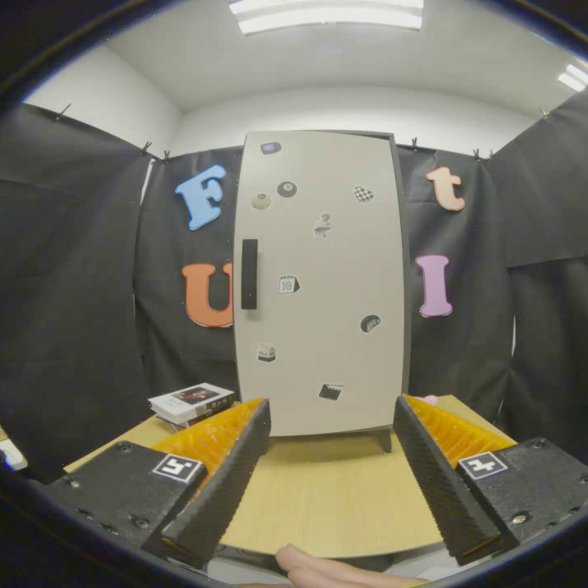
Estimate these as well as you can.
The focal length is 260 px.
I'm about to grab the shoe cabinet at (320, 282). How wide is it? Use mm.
Probably around 346 mm.

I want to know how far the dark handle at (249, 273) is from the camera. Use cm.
The depth is 48.6 cm.

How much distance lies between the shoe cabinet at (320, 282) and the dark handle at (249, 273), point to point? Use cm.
Straight line: 13.8 cm.

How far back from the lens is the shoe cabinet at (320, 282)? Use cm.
Around 50.9 cm.

